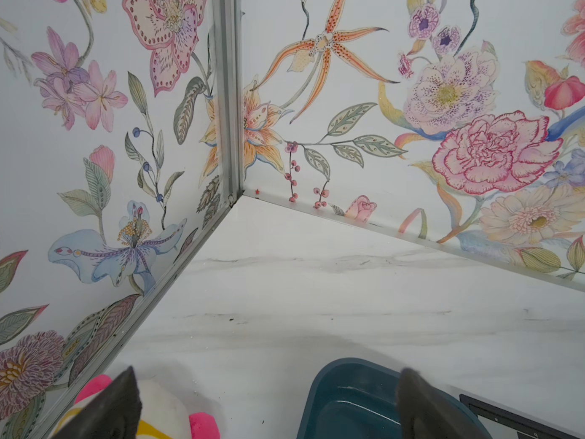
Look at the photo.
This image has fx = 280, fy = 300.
- From the camera's view, if the gripper moved a little rightward, would the space between it and the plush toy near column 175, row 438 get smaller or larger?
- Larger
- From the camera's view, which way should the gripper move to reach the plush toy near column 175, row 438: right or left?
- Left
